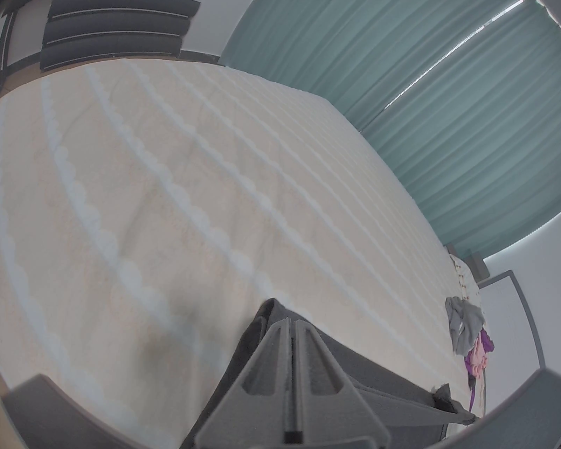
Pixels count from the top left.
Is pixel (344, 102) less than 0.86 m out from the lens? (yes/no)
No.
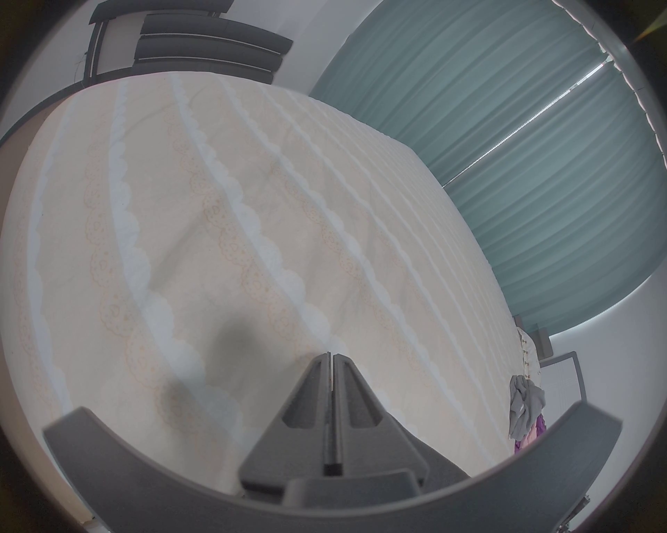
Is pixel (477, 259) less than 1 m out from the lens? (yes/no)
Yes.
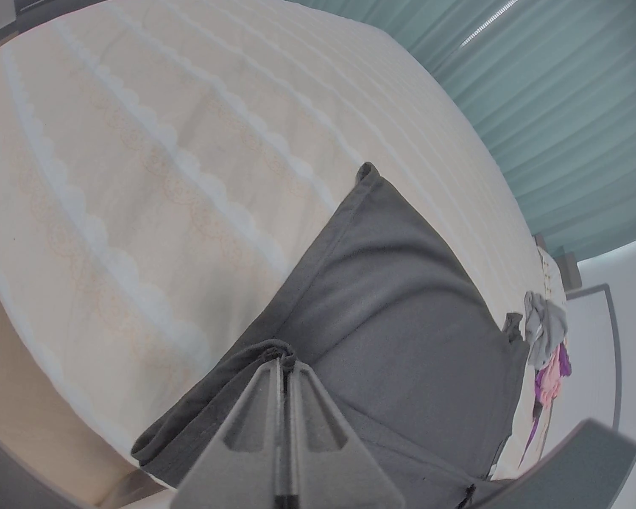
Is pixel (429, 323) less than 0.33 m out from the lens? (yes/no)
Yes.
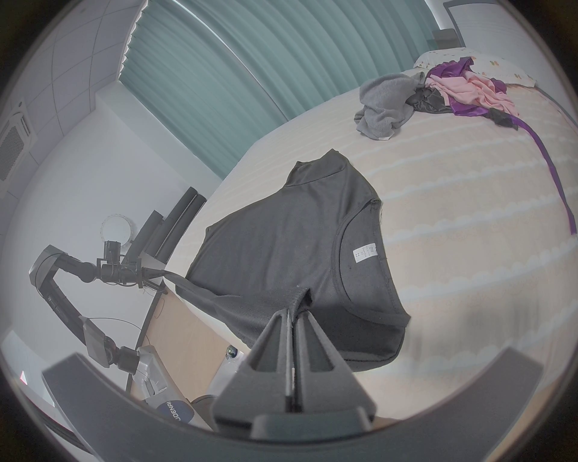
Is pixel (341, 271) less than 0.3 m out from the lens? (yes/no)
Yes.
